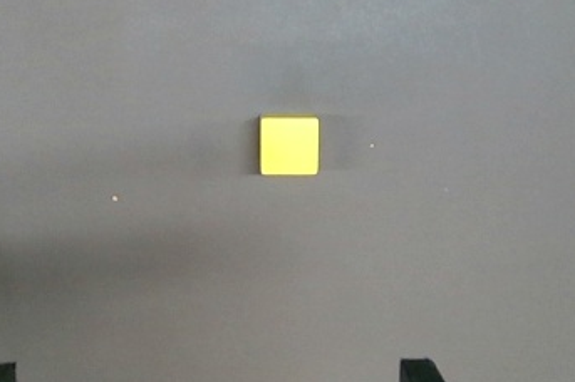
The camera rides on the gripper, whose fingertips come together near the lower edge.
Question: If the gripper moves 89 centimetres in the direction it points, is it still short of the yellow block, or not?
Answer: no

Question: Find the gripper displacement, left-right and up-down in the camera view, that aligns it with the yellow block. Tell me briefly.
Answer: About 4.6 centimetres right and 1.4 centimetres up.

